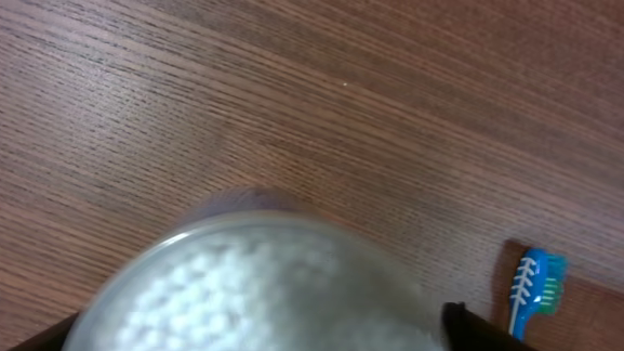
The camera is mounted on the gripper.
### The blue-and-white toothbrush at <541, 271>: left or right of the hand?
right

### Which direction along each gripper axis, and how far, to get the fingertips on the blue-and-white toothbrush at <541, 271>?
right 12.1 centimeters; down 2.9 centimeters; forward 5.8 centimeters

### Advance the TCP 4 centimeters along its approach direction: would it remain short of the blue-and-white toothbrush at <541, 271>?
yes

